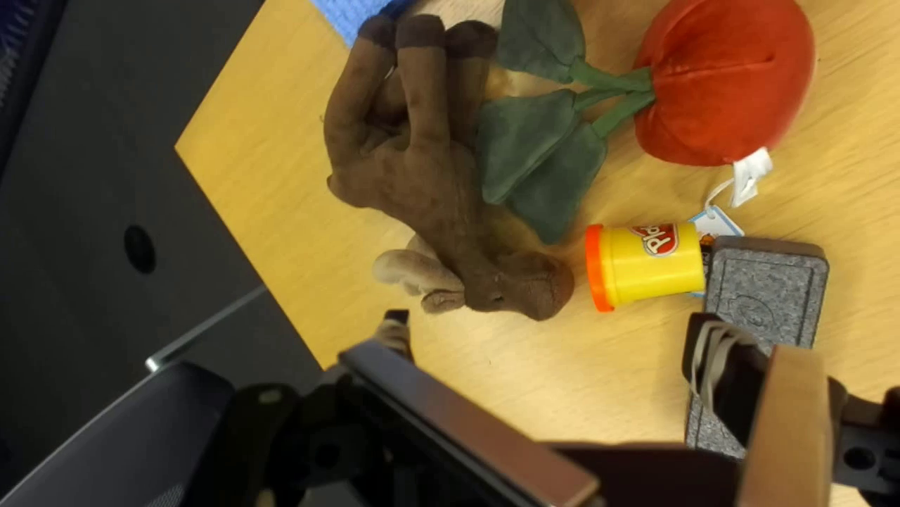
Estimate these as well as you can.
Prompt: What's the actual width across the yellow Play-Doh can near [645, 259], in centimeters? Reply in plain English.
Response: To grasp the yellow Play-Doh can near [645, 259], the gripper must open about 3.7 cm.

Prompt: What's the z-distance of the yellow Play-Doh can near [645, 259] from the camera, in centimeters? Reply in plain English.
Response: The z-distance from the camera to the yellow Play-Doh can near [645, 259] is 26.6 cm.

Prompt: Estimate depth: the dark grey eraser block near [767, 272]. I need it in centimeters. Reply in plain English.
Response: Along the camera's viewing axis, the dark grey eraser block near [767, 272] is 25.1 cm out.

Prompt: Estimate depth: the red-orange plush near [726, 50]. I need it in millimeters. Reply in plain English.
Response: The camera sees the red-orange plush near [726, 50] at a depth of 206 mm.

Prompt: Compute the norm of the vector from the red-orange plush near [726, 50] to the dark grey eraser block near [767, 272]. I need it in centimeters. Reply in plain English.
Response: In the real scene, the red-orange plush near [726, 50] and the dark grey eraser block near [767, 272] are separated by 11.0 cm, point to point.

